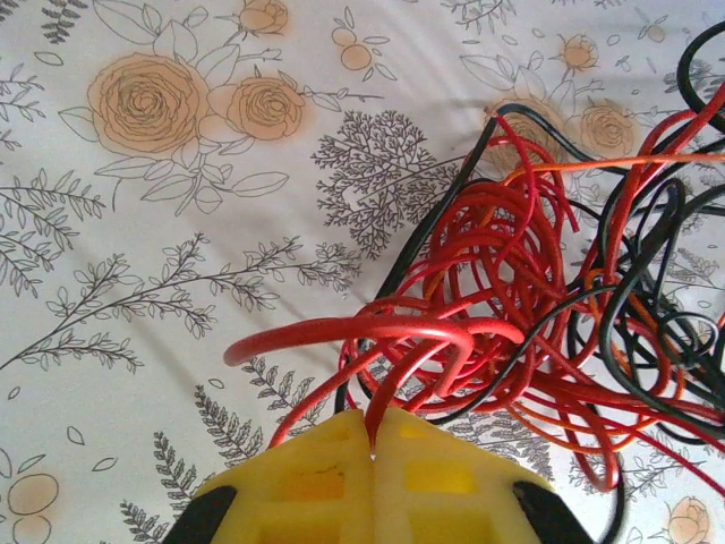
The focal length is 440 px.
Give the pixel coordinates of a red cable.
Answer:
(391,391)

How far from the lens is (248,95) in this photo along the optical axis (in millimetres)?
164

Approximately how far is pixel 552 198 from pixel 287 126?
4.21 inches

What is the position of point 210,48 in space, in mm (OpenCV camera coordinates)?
(-59, -84, 165)

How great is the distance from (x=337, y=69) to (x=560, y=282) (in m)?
0.116

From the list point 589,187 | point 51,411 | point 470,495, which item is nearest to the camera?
point 470,495

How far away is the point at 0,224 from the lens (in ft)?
0.456

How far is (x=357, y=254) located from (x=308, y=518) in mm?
109

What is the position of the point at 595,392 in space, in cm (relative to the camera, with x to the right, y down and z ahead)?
(7.1, 3.7, 13.6)

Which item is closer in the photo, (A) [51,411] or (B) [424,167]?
(A) [51,411]

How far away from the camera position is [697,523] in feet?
0.545

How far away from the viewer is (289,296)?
0.153 m

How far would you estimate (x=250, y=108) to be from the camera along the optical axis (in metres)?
0.163

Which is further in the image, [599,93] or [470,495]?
[599,93]

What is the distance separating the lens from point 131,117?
0.154 m

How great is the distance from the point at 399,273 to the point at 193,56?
11.1cm

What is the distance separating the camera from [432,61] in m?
0.183

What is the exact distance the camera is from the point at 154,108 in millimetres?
156
